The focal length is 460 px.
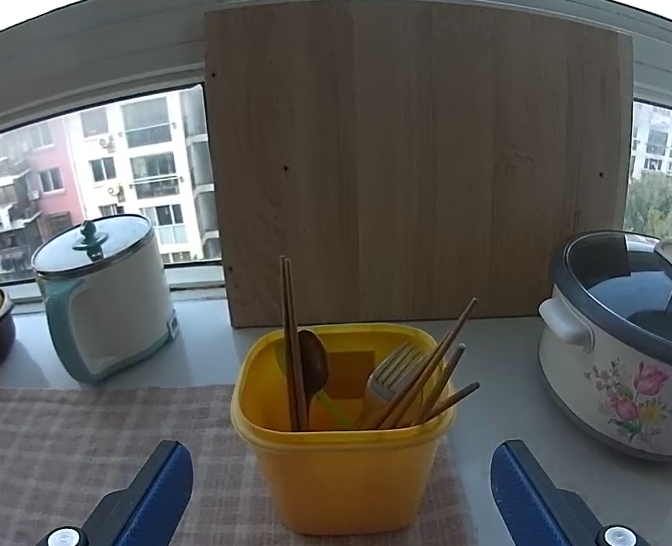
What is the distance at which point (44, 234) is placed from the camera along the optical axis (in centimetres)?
67.3

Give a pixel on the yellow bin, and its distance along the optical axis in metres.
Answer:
(348, 468), 0.266 metres

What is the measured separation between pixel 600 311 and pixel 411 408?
188mm

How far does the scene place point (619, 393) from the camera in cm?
33.8

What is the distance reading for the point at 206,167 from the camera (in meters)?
0.648

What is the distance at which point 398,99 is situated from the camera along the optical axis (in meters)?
0.503

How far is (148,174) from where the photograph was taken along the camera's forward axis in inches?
25.43

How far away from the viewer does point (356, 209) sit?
0.547 m

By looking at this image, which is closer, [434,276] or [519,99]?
[519,99]

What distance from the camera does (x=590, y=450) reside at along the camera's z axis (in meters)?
0.384

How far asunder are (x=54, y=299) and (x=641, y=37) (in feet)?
2.748

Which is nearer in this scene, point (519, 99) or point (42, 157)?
point (519, 99)

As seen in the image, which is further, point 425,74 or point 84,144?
point 84,144

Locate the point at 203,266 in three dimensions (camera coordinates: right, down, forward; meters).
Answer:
(-0.210, -0.013, 0.708)

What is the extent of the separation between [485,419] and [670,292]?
9.09 inches

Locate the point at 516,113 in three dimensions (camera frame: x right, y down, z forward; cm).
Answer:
(21.9, -20.0, 50.5)

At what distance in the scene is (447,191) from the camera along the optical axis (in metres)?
0.540

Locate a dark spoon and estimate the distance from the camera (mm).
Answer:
(312, 368), 340 mm

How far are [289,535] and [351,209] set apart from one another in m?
0.368

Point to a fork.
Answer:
(394, 375)
